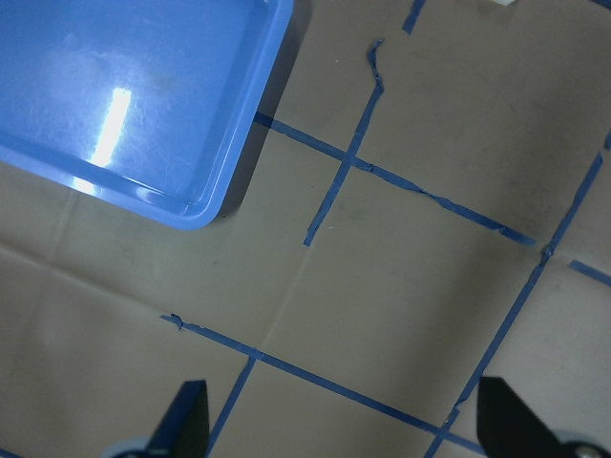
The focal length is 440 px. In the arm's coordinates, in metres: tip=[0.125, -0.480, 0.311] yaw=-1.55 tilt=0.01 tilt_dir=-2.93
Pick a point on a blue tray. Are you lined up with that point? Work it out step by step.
Blue tray: pixel (130, 97)
Where the gripper would land: (318, 246)
Error right in the picture ≈ -0.188 m
Error up in the picture ≈ 0.158 m
Picture right, in the arm's axes = (cos(yaw), sin(yaw)) = (cos(-1.55), sin(-1.55)) = (0.021, -1.000)
Picture up, in the arm's axes = (-sin(yaw), cos(yaw)) = (1.000, 0.021)
Move = error right × picture right + error up × picture up = -0.188 × (0.021, -1.000) + 0.158 × (1.000, 0.021) = (0.154, 0.191) m
New position = tip + move = (0.125, -0.480) + (0.154, 0.191) = (0.279, -0.289) m
Distance to move = √(0.154² + 0.191²) = 0.245 m
Lined up (within 0.02 m)? 0.245 ≥ 0.02, so no
